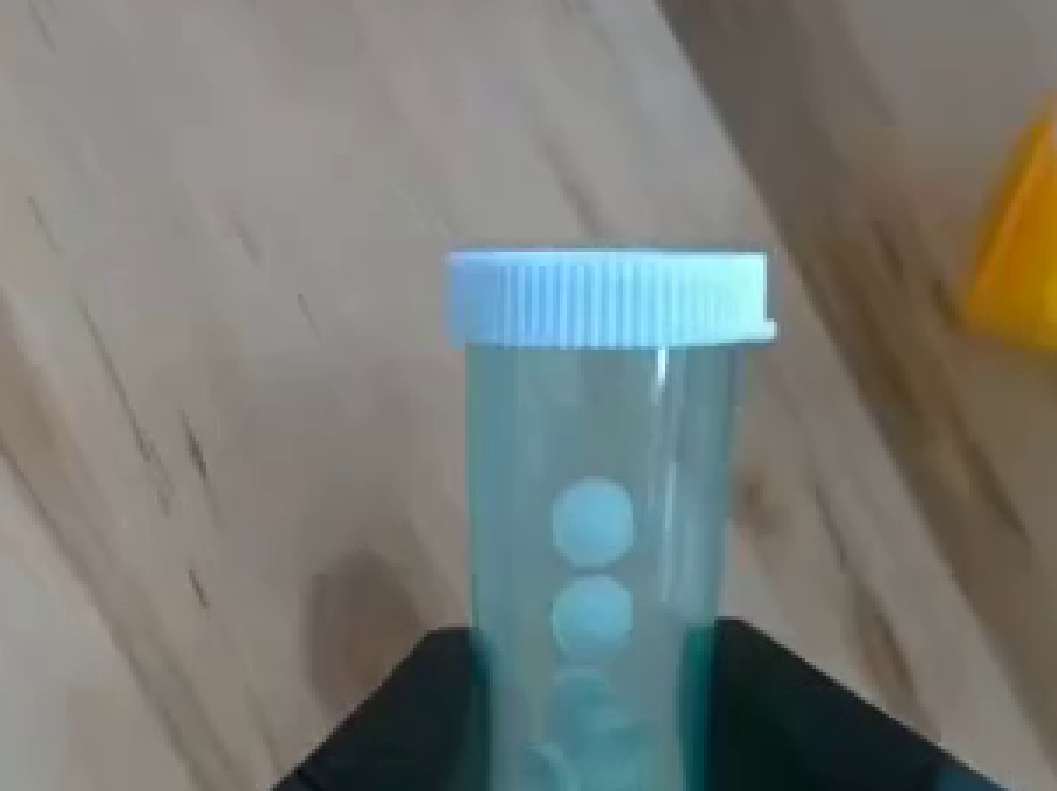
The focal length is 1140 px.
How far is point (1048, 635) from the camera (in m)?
0.117
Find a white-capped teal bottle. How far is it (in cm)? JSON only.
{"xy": [600, 334], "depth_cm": 8.7}
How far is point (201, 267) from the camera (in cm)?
13.5
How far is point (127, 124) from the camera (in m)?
0.135
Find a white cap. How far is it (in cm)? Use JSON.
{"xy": [540, 299], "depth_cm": 8.8}
